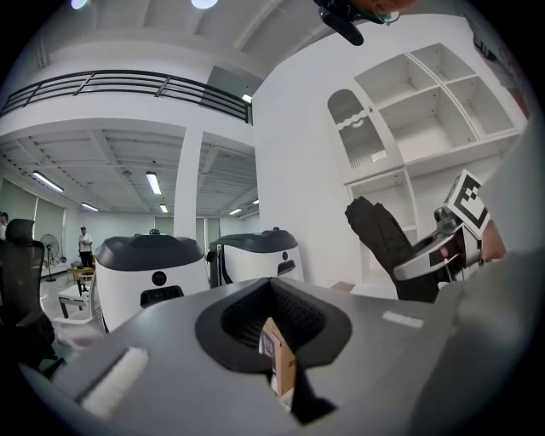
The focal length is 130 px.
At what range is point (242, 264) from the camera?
67.2 cm

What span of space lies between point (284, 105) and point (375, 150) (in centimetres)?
141.5

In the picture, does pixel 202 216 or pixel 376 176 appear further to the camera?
pixel 202 216

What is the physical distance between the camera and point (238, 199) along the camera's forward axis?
4.922 metres

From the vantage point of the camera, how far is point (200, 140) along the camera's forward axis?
128.5cm

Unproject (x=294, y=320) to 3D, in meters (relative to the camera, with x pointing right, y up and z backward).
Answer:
(0.017, -0.073, -0.074)

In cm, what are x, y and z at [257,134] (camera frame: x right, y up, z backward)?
(-19.5, 126.1, -179.1)

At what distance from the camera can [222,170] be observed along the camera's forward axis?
9.115 ft

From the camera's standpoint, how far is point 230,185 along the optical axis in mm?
3601

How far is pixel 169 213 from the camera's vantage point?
4.659 metres

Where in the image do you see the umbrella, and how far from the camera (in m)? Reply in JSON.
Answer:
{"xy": [383, 234], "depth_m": 0.162}

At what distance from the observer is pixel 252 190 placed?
4.169 meters

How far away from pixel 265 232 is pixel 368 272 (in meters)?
0.658

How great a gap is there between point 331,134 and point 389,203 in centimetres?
52.2

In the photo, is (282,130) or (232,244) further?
(282,130)

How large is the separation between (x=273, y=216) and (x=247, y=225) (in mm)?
4229

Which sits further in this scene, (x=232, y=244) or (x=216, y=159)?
(x=216, y=159)

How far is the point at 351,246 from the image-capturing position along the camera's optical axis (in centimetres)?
74.9
